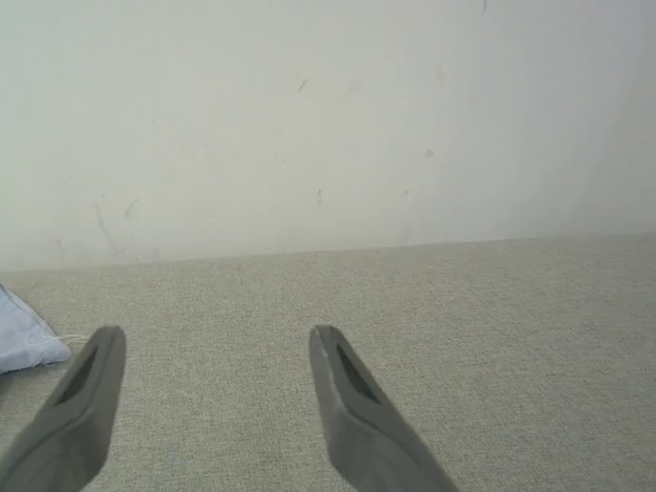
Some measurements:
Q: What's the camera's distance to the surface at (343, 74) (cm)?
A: 51.6 cm
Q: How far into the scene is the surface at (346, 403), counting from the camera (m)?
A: 0.081 m
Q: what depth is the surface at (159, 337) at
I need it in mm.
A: 310 mm
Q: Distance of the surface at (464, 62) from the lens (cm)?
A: 54.3 cm
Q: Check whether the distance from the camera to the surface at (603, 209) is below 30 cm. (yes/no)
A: No
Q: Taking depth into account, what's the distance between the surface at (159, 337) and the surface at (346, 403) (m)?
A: 0.261 m
